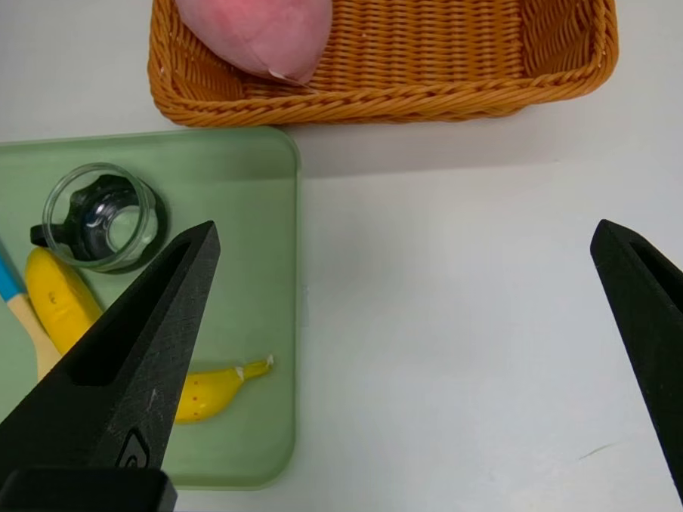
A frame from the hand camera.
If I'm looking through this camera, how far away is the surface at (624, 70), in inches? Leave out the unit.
14.8
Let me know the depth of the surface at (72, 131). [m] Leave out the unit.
0.428
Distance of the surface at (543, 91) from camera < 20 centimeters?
no
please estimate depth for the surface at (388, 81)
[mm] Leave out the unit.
388
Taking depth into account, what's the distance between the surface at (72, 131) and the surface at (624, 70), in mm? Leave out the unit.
459
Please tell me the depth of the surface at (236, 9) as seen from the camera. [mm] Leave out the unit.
297
